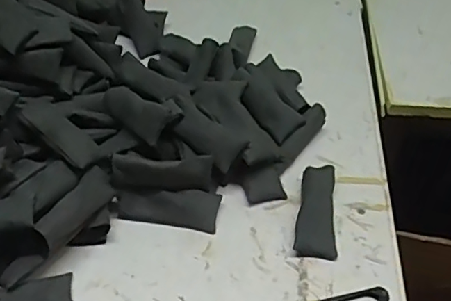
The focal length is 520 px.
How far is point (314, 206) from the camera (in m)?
0.518
